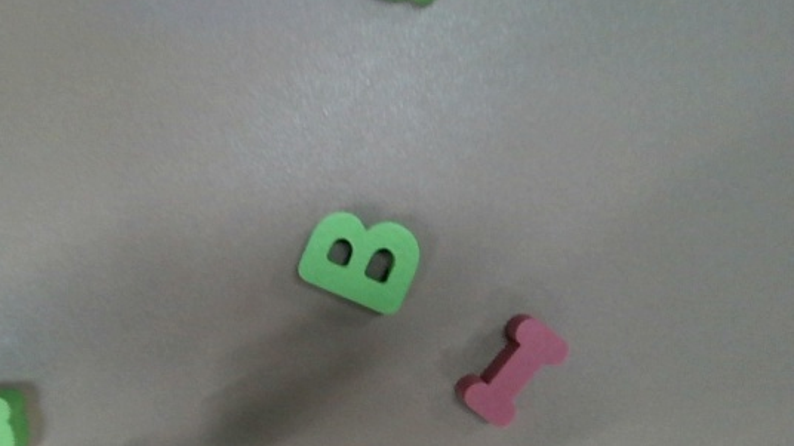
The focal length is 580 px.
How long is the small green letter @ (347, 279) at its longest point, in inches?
1.2 inches.
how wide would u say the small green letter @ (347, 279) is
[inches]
0.8 inches.
